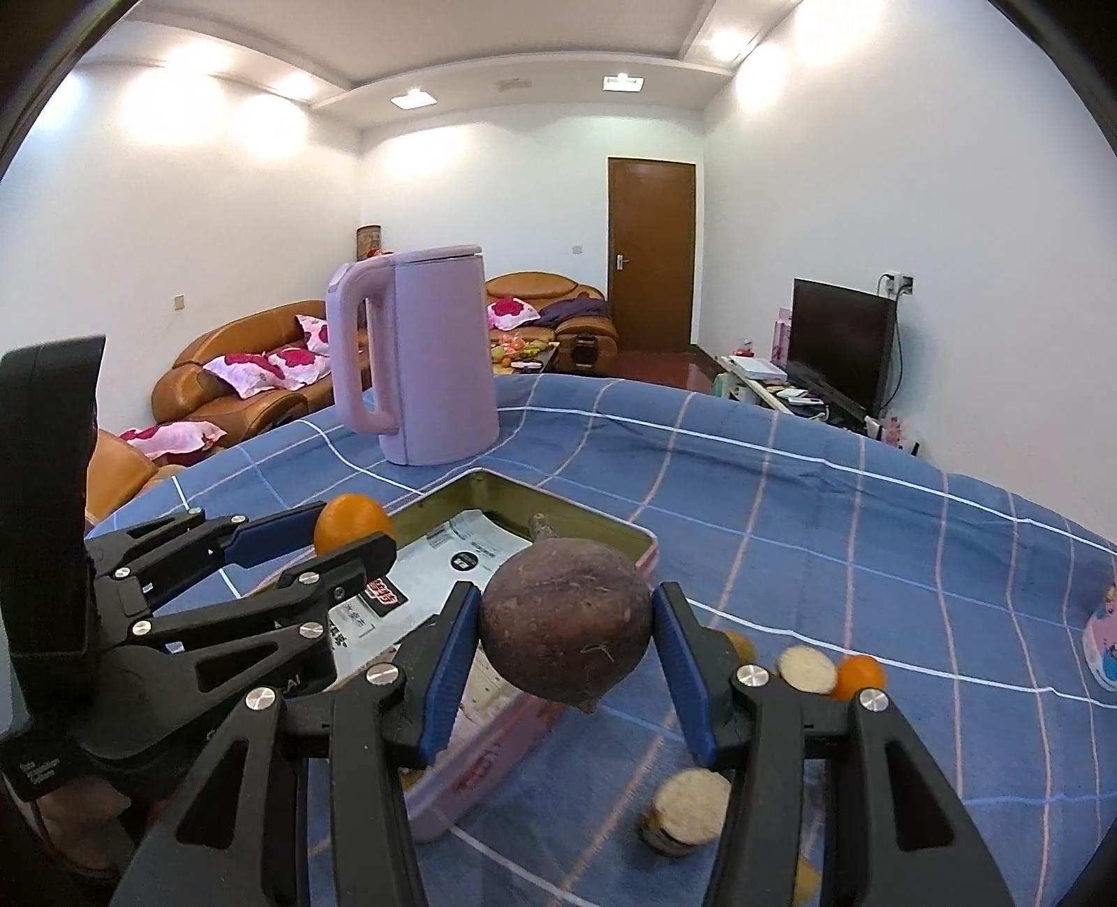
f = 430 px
If you extend the line from the round brown fruit seen at (567, 618) through the orange seen at (350, 522) beyond the orange seen at (350, 522), does it keep heading right or left horizontally?
=> left
After rotating the frame by 180°, which direction from the round brown fruit seen at (567, 618), left or right, would you look to find the orange seen at (350, 522)?
=> right
Suppose a leash fixed at the camera lets a toy go as far as the orange seen at (350, 522) at most. Could the toy get to the round brown fruit seen at (567, 618)?
=> yes
Which statement about distance from the camera is true: the orange seen at (350, 522) is nearer or the round brown fruit seen at (567, 618) is nearer?
=> the round brown fruit is nearer
